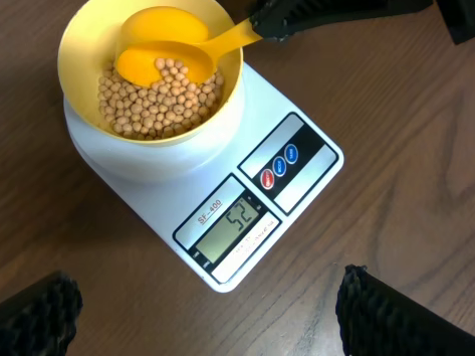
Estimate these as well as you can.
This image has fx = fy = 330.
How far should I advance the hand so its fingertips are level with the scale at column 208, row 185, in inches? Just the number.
6.1
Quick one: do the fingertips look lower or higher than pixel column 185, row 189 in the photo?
lower
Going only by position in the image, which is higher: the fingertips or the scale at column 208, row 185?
the scale at column 208, row 185
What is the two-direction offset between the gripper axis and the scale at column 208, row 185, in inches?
left by 0.1, down by 1.8
